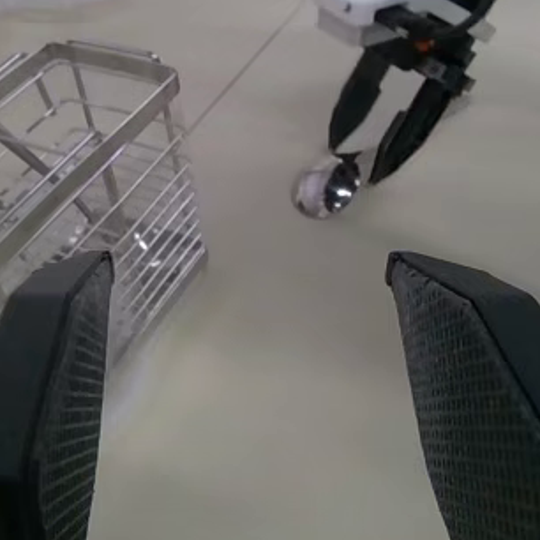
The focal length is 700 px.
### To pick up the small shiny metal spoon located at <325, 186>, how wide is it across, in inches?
1.6 in.

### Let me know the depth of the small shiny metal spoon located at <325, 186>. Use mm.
422 mm.

